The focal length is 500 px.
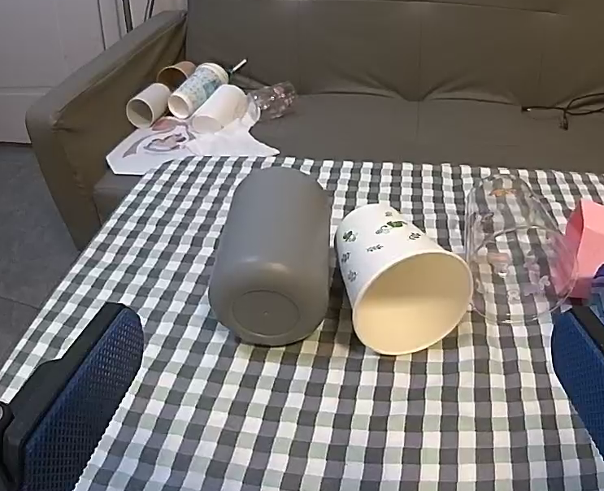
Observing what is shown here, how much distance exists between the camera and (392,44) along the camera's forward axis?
3.499 ft

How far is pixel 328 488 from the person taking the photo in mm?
226

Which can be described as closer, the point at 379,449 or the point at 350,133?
the point at 379,449

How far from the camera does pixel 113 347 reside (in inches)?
3.94

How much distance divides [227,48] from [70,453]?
1195 millimetres

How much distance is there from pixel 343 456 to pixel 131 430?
0.114 m

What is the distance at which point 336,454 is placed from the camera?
0.242m

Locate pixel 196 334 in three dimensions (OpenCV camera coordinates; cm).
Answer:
(-6.7, 5.7, 31.1)

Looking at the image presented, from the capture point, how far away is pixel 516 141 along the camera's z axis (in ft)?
2.993

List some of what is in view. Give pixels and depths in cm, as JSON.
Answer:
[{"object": "grey sofa", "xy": [414, 34], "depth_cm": 104.5}]

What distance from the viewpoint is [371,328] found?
11.15 inches

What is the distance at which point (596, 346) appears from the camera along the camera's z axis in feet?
0.285

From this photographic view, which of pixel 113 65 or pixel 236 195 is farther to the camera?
pixel 113 65

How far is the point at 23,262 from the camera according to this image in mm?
1171

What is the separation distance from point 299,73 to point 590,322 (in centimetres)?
113.0

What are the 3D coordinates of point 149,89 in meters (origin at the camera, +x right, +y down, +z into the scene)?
(-0.344, -0.333, 1.034)

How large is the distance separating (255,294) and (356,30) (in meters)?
0.960

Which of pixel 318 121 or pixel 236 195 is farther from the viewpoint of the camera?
pixel 318 121
